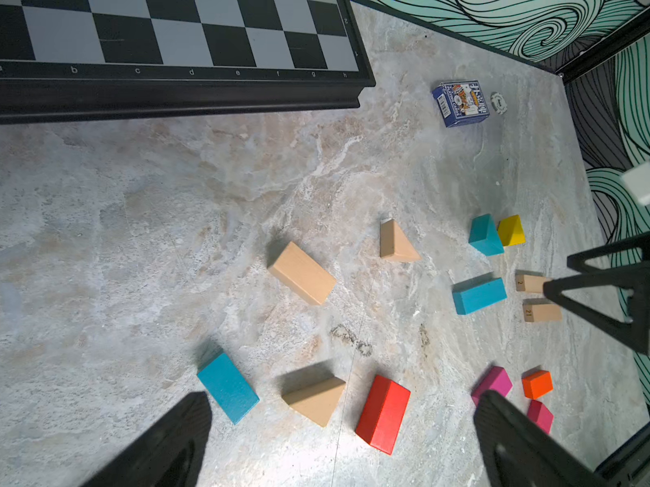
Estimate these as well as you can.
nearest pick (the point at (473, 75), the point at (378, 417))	the point at (378, 417)
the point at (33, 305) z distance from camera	210 mm
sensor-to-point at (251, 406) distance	227 mm
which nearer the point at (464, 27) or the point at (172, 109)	the point at (172, 109)
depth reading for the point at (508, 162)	459 mm
